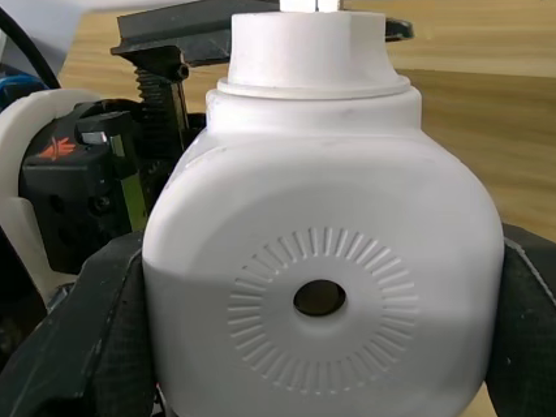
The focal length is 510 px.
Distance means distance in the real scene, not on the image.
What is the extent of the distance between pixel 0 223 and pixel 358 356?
9.6 centimetres

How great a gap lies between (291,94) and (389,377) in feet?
0.157

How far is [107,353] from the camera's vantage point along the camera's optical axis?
2.53 inches

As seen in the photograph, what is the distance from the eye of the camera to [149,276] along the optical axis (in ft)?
0.260

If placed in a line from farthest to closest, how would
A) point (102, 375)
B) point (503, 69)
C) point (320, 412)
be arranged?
1. point (503, 69)
2. point (320, 412)
3. point (102, 375)

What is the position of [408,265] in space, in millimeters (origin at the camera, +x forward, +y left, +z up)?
(77, -19, -8)

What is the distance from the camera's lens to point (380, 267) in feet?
0.255

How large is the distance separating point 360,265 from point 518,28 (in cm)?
32.2

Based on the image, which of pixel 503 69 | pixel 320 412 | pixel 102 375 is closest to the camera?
pixel 102 375

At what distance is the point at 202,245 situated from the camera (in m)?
0.075

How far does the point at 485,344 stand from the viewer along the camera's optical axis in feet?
0.274

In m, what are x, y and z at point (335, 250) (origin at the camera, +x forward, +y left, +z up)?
(0.077, -0.009, -0.006)

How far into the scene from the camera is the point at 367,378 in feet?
0.276

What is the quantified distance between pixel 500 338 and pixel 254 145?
0.165 ft

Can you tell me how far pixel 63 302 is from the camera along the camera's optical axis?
0.235 feet

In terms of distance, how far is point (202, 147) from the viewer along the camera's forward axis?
0.080 m

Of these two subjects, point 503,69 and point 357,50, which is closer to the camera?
point 357,50

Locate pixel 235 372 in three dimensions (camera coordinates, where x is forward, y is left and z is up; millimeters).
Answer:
(83, 7, -26)

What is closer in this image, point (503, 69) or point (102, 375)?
point (102, 375)

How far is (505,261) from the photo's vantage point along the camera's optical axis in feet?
0.269

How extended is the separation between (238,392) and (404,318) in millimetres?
29

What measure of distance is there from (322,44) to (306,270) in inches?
1.32

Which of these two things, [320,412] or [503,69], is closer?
[320,412]
